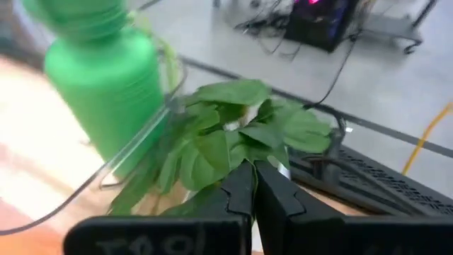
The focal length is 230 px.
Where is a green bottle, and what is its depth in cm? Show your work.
Location: (101, 64)
Edge pixels: (55, 87), (139, 31)
Size in the image = √((139 - 55)² + (87 - 31)²) = 101 px
True size ≈ 6.3 cm
Depth = focal length · true size / size in the image = 230 · 6.3 / 101 = 14.3 cm
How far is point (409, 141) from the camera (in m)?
1.28
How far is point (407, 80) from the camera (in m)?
1.64
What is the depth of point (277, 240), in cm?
6.6
